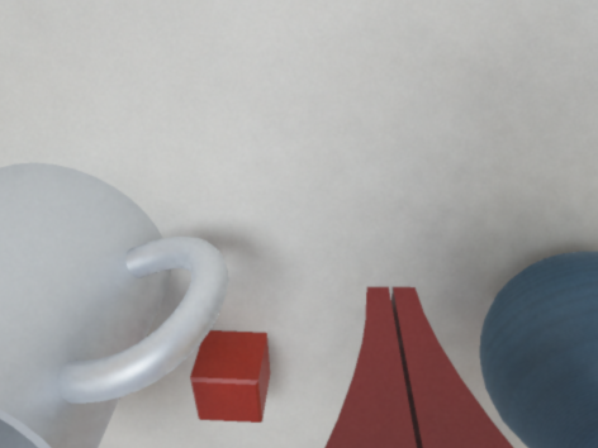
If I drew a straight line from the block near 231,376 to point 503,347, how long would it be?
Approximately 9.7cm
Please determine how far apart point 297,389 and the mug near 31,324 are.
Approximately 12.9cm
Find the distance between the block near 231,376 and the camera.
Approximately 19.5cm
what is distance of the mug near 31,324 to the camera
Approximately 13.2cm
